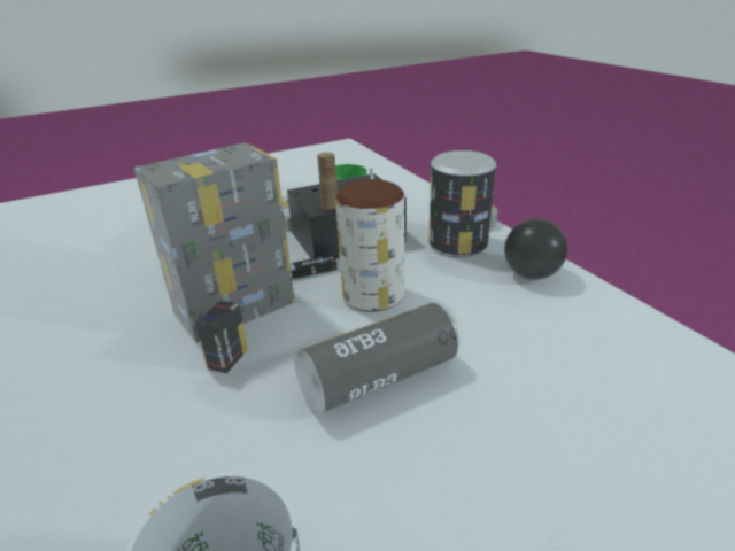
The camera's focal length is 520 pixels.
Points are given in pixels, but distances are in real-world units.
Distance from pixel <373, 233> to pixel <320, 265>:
5.2 inches
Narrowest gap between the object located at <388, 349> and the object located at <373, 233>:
2.2 inches
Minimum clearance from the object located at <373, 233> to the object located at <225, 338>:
4.4 inches
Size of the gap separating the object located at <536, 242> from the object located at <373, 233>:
4.6 inches
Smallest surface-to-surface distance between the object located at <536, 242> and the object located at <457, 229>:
1.4 inches
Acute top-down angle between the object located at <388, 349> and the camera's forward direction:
62°
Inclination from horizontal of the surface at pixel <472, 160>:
0°
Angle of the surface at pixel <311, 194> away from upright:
89°
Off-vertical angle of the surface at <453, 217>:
0°
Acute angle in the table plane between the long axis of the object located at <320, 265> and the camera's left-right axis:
20°
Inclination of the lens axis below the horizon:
31°
